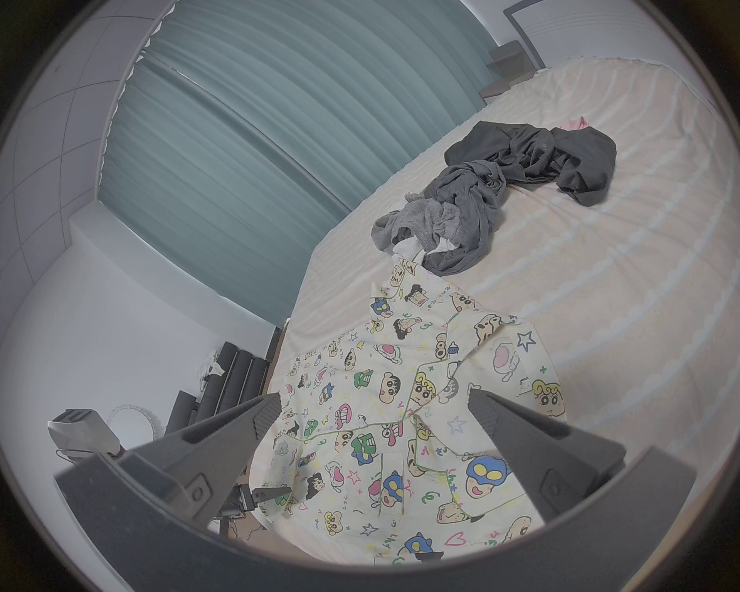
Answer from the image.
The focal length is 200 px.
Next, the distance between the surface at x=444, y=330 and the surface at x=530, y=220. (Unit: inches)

9.8

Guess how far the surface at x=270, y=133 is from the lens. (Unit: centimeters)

101.3

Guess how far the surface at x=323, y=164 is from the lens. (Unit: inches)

47.6

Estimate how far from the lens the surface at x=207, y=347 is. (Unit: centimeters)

167.6

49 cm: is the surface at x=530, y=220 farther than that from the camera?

No

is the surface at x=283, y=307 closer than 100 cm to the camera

No

